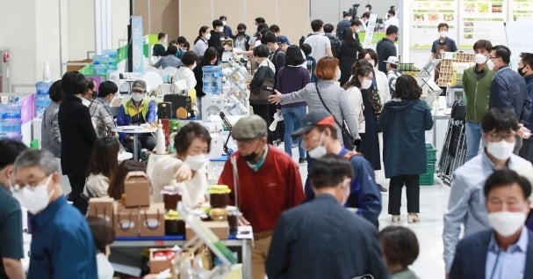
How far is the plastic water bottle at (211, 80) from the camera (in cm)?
1825.1
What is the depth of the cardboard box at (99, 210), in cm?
799.7
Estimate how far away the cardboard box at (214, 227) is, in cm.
798.6
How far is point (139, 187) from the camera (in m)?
8.100
